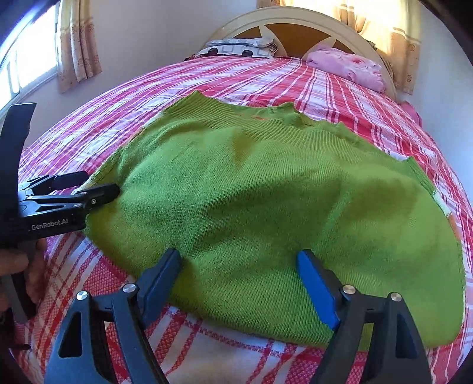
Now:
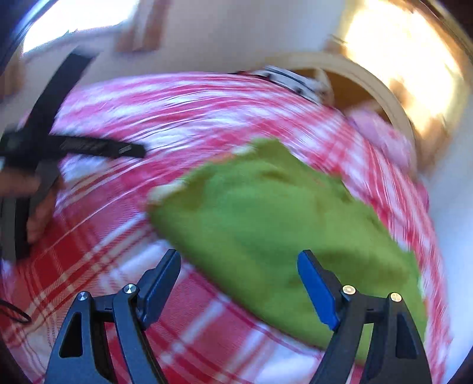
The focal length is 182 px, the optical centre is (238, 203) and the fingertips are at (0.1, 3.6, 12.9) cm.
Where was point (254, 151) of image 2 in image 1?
[165, 115]
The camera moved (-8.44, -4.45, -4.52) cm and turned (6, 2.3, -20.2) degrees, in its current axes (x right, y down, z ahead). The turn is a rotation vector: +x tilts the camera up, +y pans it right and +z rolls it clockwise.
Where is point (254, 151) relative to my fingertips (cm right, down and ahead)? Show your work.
In image 1: (165, 115)
Lens distortion: too large to triangulate
Estimated depth ≈ 26.0 cm
Right of the camera ≈ 2.4 cm
Down from the camera ≈ -7.6 cm
From the fingertips = (right, down, depth) − fingertips = (2.4, -7.6, 26.0) − (0.1, 3.6, 12.9) = (2.3, -11.2, 13.1) cm
Would closing now pinch that exact spot? no
